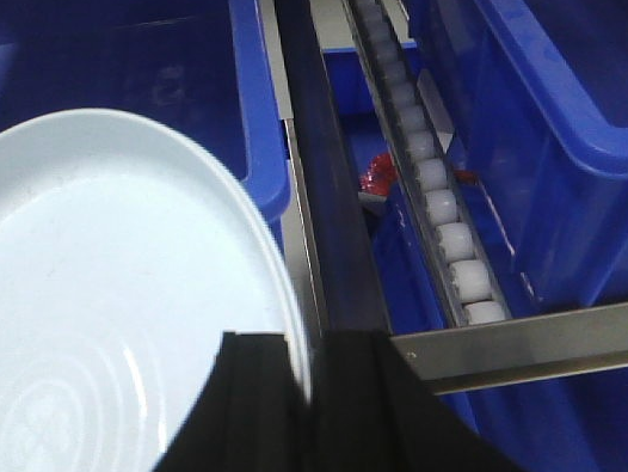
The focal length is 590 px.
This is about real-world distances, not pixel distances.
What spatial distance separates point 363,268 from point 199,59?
13.00 inches

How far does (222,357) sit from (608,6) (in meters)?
0.654

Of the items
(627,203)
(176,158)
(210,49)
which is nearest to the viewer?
(176,158)

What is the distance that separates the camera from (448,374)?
42.1cm

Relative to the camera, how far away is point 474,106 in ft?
1.411

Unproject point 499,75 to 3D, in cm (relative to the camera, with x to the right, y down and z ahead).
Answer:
(12.0, -10.4, 38.5)

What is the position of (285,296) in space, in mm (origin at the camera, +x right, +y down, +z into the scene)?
(-6, 12, 118)

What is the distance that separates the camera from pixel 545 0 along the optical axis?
63.3 cm

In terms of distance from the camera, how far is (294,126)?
0.513m

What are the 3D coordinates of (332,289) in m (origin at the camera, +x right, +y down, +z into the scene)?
(0.012, 0.036, 0.403)

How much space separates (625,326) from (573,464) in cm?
44.2

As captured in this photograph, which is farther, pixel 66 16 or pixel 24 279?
pixel 66 16

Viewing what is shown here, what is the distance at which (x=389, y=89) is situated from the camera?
579 millimetres

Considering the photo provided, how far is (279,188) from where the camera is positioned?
0.261 meters

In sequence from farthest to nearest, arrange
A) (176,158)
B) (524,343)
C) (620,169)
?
1. (524,343)
2. (620,169)
3. (176,158)

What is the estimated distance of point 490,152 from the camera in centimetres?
43.6

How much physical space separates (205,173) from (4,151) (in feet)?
0.217

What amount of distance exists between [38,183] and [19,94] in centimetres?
50.6

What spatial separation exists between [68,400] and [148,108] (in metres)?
0.464

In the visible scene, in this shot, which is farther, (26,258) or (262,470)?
(26,258)

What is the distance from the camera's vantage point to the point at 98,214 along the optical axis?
165 mm

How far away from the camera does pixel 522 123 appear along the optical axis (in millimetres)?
361

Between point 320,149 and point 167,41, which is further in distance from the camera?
point 167,41
